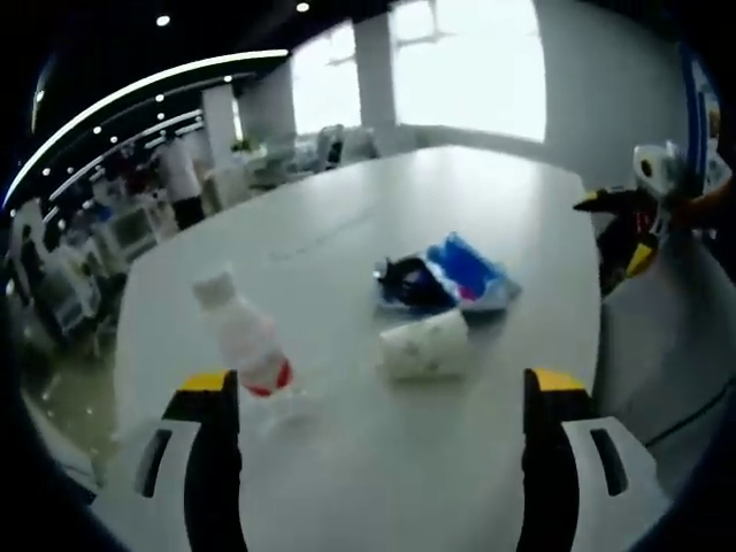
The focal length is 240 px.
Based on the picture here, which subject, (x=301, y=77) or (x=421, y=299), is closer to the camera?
(x=421, y=299)

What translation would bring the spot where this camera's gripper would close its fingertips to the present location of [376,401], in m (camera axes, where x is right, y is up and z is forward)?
(0.001, -0.086, 0.106)

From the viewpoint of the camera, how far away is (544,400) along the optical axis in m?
0.068

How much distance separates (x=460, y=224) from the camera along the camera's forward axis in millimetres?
553

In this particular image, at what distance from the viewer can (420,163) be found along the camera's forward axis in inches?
45.65

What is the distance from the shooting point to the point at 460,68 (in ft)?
5.710

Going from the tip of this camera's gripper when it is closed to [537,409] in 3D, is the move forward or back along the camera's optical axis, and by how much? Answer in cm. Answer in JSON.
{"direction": "back", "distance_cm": 5.5}

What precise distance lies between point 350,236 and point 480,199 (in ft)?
1.438

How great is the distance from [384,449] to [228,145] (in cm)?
573.7

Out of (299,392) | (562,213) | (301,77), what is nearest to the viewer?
(299,392)

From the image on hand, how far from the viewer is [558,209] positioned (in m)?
0.630

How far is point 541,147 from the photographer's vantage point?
1.674 meters

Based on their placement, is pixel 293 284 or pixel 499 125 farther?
pixel 499 125

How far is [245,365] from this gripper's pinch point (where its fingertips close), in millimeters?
97

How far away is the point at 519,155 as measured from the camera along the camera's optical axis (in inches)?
73.87

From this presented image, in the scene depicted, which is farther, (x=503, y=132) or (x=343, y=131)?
(x=343, y=131)

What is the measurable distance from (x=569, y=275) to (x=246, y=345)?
20.16 inches

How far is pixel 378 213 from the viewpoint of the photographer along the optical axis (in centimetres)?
63.5

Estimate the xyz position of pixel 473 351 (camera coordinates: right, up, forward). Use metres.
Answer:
(0.116, -0.098, 0.272)

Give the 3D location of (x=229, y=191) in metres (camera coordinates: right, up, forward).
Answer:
(-1.779, 0.954, 2.422)

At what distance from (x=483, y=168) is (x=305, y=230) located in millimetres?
981

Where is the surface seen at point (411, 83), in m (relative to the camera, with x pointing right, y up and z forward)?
(0.377, 2.150, 2.176)

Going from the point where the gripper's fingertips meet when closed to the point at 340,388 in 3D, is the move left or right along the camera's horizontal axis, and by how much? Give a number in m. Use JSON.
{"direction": "left", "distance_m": 0.038}

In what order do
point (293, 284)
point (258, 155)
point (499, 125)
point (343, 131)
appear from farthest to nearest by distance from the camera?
point (258, 155)
point (343, 131)
point (499, 125)
point (293, 284)

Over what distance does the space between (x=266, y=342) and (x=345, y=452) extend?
0.132 m

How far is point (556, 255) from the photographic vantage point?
0.423 m

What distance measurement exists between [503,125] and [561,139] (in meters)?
0.602
